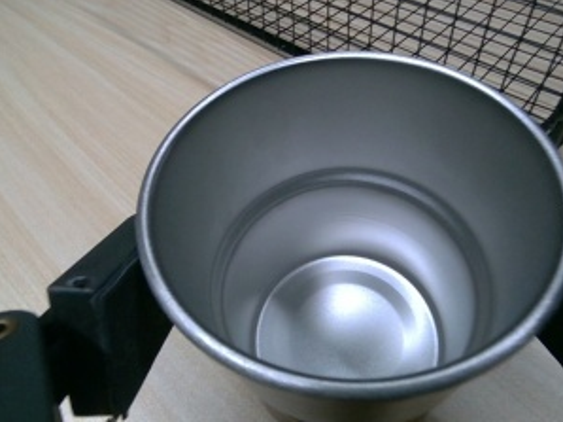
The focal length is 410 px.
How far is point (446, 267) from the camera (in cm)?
9.9
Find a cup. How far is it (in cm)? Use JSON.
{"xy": [358, 231], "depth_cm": 11.5}
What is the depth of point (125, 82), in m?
0.245
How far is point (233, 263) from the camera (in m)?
0.100
